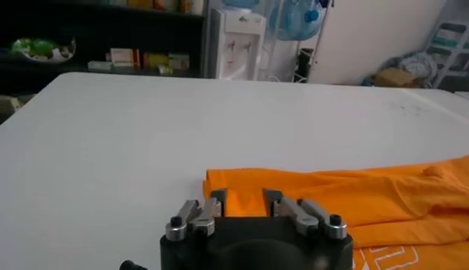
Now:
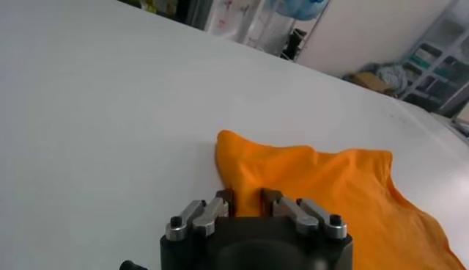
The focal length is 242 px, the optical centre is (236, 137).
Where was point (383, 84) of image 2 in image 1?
[409, 75]
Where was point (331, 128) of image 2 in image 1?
[329, 133]
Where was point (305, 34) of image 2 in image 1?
[312, 50]
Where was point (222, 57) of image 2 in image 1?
[220, 96]
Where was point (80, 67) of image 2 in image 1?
[104, 134]
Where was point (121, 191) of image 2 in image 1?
[137, 218]
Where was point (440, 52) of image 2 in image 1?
[464, 27]
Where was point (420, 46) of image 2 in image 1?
[440, 27]
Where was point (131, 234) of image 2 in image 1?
[145, 247]
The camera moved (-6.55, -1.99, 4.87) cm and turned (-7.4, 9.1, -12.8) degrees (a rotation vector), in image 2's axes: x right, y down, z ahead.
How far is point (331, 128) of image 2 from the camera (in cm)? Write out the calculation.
Match in image 1: (329, 133)
Lens distortion: small
With the camera's turn undone = (329, 133) rotated by (7.4, -9.1, 12.8) degrees = (290, 118)
Shift in x = 290 − 331 = -41 px
Pixels from centre = 290 − 236 = 54 px
Depth = (focal length × move right − pixels from centre × move ahead) / shift = (242 × (-6.55) − 54 × 4.87) / (-41) = (-1585.1 − 262.98) / (-41) = -1848.08 / (-41) = 45.1 cm
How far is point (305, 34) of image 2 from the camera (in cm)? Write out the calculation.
Match in image 1: (312, 50)
Lens distortion: small
With the camera's turn undone = (312, 50) rotated by (7.4, -9.1, 12.8) degrees = (295, 33)
Shift in x = 295 − 305 = -10 px
Pixels from centre = 295 − 236 = 59 px
Depth = (focal length × move right − pixels from centre × move ahead) / shift = (242 × (-6.55) − 59 × 4.87) / (-10) = (-1585.1 − 287.33) / (-10) = -1872.43 / (-10) = 187.2 cm
